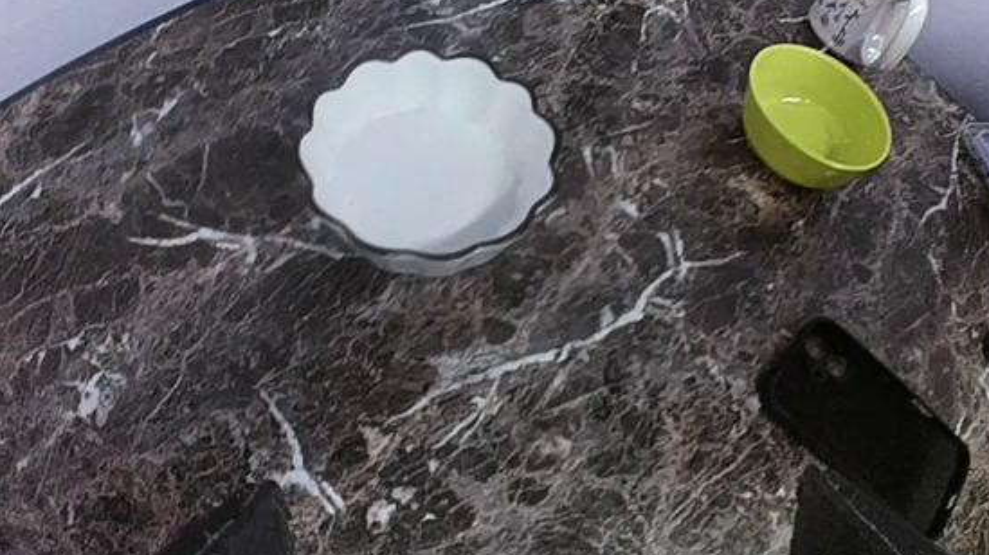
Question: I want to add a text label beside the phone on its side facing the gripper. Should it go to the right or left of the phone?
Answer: Left

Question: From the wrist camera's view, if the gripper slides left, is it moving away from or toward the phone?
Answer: Away from

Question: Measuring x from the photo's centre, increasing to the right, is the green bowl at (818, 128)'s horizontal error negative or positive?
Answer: Positive

